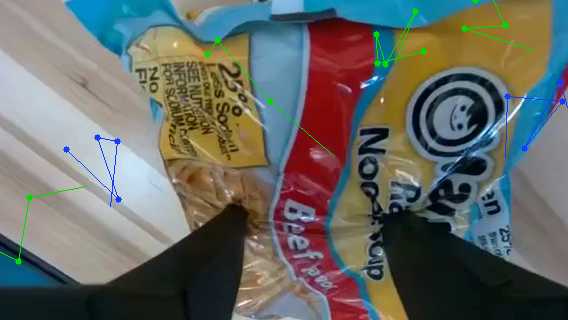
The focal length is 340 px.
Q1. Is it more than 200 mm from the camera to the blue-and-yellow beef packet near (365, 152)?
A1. nope

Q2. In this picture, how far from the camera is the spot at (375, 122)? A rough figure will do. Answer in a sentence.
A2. The range from the camera to the spot at (375, 122) is 80 mm.

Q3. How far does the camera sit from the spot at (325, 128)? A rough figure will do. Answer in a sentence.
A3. The spot at (325, 128) is at a depth of 81 mm.

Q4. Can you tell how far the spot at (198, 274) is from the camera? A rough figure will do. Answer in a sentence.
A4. In this image, the depth of the spot at (198, 274) is roughly 62 mm.

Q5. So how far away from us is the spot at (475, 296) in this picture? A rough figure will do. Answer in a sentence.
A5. Judging by eye, the spot at (475, 296) is 62 mm from the camera.

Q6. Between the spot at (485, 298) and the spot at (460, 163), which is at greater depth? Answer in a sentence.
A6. Out of the spot at (485, 298) and the spot at (460, 163), the one further from the camera is the spot at (460, 163).

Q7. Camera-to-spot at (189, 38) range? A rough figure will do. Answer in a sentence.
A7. The spot at (189, 38) sits 78 mm from the camera.

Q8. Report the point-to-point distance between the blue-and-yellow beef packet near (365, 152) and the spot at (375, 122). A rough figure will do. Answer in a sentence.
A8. Going straight from the blue-and-yellow beef packet near (365, 152) to the spot at (375, 122) covers 8 mm.

